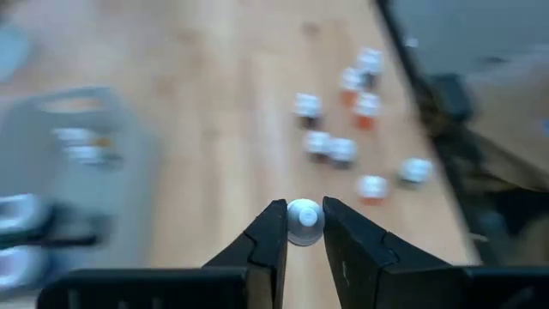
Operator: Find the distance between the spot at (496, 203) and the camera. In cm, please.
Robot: 54.3 cm.
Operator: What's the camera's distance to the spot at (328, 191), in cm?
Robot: 28.0 cm.
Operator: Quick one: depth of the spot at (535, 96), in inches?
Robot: 18.9 in.
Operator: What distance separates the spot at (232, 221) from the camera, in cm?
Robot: 28.5 cm.
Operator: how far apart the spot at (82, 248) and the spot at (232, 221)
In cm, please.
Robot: 14.7 cm.
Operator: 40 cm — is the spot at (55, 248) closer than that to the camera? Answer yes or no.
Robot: Yes.
